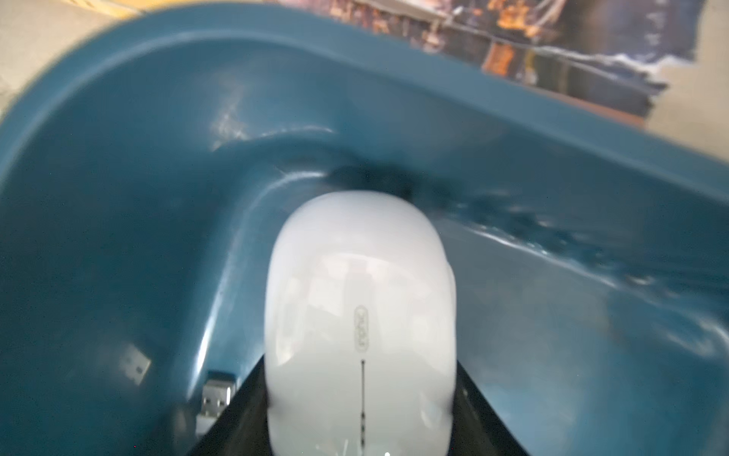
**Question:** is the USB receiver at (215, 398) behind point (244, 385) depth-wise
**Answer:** yes

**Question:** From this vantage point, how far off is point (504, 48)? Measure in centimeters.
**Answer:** 8.8

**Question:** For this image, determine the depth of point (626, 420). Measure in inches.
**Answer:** 4.3

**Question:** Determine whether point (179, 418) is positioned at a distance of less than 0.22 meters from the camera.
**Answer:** yes

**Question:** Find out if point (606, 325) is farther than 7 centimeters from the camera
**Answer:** yes

